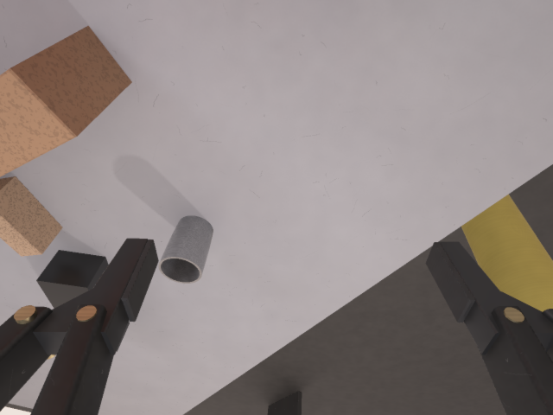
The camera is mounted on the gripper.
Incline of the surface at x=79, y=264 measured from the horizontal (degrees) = 90°
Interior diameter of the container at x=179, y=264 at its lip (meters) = 0.029 metres
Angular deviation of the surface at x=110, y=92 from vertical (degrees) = 0°
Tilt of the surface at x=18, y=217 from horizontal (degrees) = 90°
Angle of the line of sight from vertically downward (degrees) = 43°
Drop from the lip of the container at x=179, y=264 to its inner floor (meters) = 0.041 metres
